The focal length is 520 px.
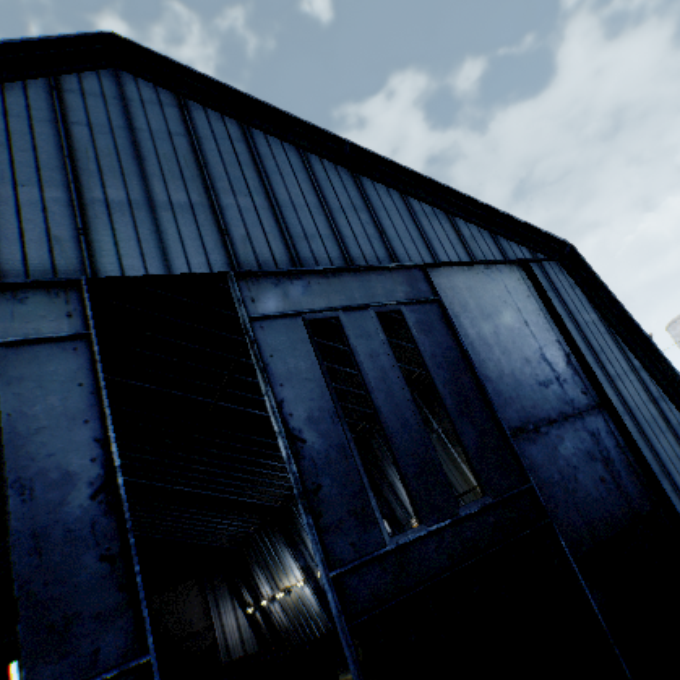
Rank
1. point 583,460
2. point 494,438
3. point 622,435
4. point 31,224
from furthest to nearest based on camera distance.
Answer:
point 622,435, point 583,460, point 494,438, point 31,224

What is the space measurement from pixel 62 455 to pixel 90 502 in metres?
0.73

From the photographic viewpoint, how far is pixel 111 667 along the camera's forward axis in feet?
21.4

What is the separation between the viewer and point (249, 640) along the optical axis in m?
49.5

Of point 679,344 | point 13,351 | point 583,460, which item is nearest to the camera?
point 13,351

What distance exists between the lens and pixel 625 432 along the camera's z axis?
11888mm

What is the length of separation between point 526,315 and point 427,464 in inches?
222

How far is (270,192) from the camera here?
11663mm

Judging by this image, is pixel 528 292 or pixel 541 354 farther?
pixel 528 292

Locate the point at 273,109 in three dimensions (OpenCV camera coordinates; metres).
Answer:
(-1.53, -5.64, 12.69)

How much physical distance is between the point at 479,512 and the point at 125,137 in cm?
1002

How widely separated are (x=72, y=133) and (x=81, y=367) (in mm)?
5066

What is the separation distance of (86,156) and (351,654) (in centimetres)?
960

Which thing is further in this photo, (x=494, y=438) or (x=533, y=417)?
(x=533, y=417)

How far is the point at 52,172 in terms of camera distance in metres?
9.80

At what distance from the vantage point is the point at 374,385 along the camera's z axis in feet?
32.3

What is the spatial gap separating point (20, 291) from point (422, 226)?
8.69m

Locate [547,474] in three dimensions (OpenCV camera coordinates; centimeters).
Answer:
(440, 281, 1054)

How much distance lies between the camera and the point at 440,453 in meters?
22.8

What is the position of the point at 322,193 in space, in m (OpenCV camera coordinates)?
(-0.34, -3.49, 12.32)

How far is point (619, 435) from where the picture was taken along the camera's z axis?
12.0 metres

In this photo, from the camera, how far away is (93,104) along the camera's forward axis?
11.0m

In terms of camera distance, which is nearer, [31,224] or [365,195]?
[31,224]
